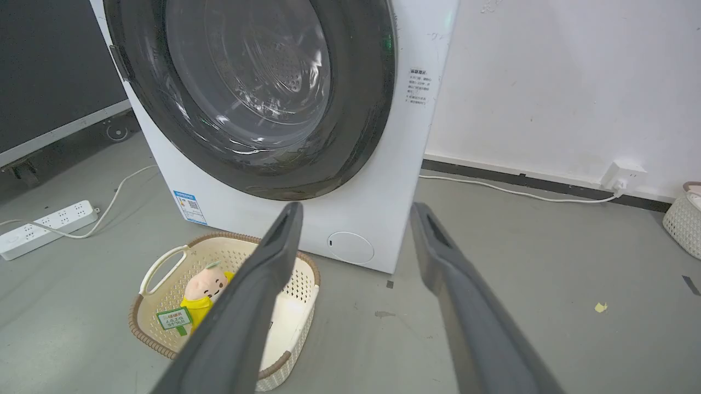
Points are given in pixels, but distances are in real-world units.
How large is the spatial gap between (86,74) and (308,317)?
4.045 ft

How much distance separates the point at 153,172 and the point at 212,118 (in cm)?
67.4

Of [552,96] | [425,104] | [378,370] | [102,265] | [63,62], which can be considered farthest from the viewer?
[63,62]

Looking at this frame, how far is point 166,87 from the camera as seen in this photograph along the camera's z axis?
48.0 centimetres

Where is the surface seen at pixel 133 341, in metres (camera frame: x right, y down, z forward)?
(-0.444, 0.305, 0.536)

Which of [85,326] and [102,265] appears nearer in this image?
[85,326]

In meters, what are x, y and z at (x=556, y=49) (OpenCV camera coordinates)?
(0.559, -0.390, 0.708)

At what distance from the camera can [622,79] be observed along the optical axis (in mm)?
702

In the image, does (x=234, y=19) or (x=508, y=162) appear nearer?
(x=234, y=19)

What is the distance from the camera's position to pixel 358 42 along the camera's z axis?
33.2 centimetres

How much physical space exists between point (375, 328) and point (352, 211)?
26.1cm

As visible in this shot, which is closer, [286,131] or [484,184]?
[286,131]

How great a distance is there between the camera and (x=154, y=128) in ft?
1.874

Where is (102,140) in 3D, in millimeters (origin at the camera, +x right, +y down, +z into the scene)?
(-1132, -244, 1200)

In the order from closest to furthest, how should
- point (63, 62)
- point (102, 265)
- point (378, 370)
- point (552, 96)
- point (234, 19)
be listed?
point (234, 19) < point (378, 370) < point (102, 265) < point (552, 96) < point (63, 62)

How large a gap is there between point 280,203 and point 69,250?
2.105ft

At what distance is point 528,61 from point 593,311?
26.34 inches

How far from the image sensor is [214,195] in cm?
65.0

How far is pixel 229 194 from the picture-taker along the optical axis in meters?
0.631

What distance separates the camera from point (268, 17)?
40.5 cm

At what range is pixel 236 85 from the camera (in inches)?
20.01

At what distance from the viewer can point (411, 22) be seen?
33.1 centimetres

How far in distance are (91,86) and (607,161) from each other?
1.840 meters
